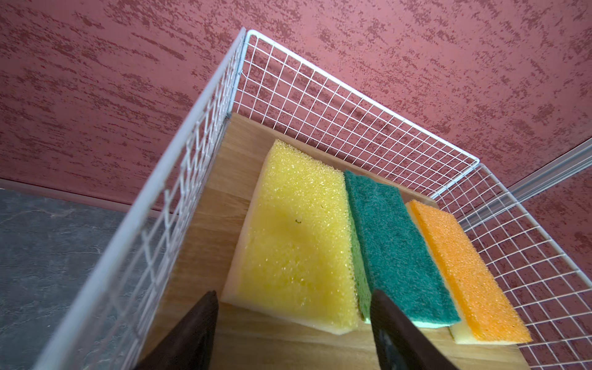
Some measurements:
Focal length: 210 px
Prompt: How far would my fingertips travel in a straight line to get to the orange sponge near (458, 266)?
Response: 17.1 centimetres

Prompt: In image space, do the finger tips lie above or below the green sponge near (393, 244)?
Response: below

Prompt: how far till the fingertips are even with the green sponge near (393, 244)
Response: 6.1 centimetres

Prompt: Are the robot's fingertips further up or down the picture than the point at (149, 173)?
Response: down

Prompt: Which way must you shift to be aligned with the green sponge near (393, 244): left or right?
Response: right

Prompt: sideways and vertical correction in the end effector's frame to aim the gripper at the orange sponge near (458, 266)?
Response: right by 14.6 centimetres, down by 5.4 centimetres

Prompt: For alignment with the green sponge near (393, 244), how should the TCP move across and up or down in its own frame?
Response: right by 7.9 centimetres, down by 2.3 centimetres

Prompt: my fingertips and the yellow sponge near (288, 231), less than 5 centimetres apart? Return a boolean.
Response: true

